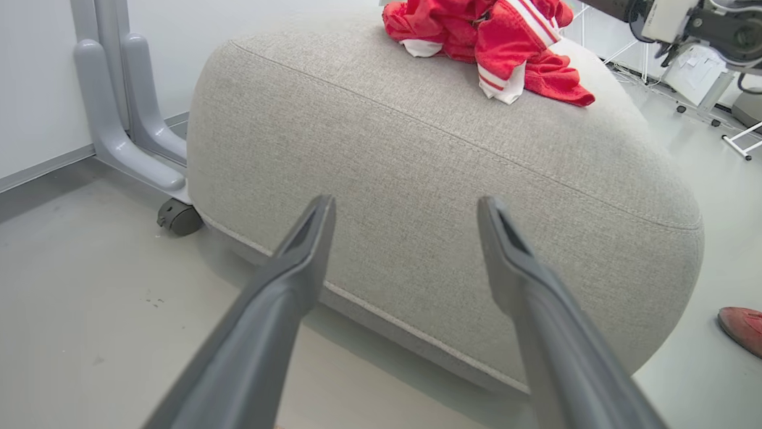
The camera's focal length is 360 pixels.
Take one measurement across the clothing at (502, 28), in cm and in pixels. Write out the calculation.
True span ≈ 17.3 cm
Opposite edges: (407, 50), (571, 13)
Apparent span = sqrt((571 - 407)^2 + (50 - 13)^2) = 168 px
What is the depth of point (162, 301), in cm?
42.6
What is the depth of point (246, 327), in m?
0.069
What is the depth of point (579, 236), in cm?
28.4
